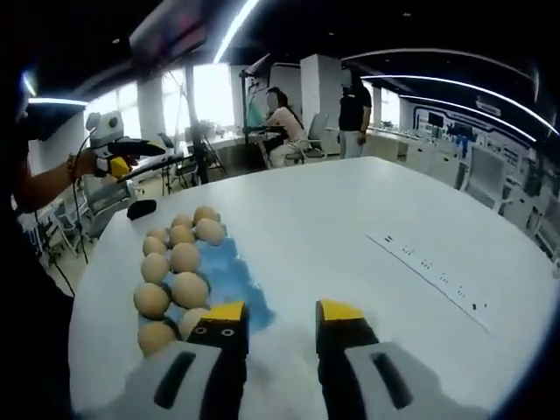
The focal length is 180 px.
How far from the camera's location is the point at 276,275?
9.38 inches

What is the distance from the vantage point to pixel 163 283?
0.170 metres

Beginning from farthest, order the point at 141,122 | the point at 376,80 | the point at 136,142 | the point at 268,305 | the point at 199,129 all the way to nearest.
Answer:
the point at 376,80, the point at 141,122, the point at 199,129, the point at 136,142, the point at 268,305

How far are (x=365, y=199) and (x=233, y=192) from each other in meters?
0.352

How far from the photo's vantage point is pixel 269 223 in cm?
35.1

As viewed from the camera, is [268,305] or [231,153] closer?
[268,305]

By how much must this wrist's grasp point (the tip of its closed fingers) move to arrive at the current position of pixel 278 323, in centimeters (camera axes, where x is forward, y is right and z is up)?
(1.8, -1.5, -4.2)

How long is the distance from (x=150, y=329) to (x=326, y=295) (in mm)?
197

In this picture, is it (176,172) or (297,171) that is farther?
(176,172)

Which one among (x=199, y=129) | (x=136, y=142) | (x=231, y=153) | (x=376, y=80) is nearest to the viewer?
(x=136, y=142)

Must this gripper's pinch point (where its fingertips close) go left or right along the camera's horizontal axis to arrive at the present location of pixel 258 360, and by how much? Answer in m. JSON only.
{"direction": "left", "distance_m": 0.031}

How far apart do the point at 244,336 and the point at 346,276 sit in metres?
0.184

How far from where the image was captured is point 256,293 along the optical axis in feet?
0.584

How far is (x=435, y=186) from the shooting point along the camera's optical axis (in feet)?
1.663

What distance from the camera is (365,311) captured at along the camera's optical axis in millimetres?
177

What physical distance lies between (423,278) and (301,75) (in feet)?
15.859

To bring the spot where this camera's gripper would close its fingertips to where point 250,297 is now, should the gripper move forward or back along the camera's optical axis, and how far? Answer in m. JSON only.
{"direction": "forward", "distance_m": 0.050}

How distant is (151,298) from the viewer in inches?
5.46

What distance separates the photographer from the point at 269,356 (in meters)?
0.117

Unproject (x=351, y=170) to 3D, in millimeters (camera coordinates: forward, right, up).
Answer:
(642, 257, 171)

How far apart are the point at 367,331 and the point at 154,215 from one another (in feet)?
1.681

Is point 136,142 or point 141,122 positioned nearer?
point 136,142

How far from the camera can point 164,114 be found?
3081 millimetres

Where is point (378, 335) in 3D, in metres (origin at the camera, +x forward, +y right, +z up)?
(0.146, 0.102, -0.128)

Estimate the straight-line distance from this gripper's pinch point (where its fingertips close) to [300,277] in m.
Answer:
0.109

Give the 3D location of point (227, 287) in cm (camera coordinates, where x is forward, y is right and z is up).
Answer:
(18.8, -6.2, -8.0)

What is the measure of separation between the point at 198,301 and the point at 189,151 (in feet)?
2.170
